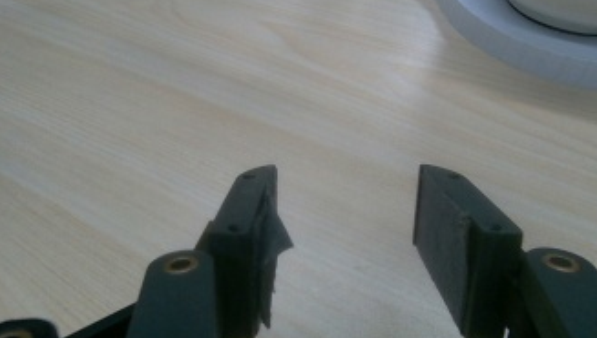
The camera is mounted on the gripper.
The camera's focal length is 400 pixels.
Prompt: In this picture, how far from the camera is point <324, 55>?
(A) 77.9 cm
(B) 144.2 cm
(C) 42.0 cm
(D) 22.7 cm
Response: (D)

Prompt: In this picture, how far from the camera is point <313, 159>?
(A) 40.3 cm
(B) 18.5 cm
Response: (B)

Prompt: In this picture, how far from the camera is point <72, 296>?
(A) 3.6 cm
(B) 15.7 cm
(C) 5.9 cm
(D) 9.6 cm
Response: (B)

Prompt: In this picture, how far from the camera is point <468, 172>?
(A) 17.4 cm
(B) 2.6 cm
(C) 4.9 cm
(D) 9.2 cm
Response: (A)

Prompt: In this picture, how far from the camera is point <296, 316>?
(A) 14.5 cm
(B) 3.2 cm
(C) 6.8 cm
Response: (A)

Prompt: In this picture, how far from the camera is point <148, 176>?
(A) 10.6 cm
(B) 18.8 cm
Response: (B)

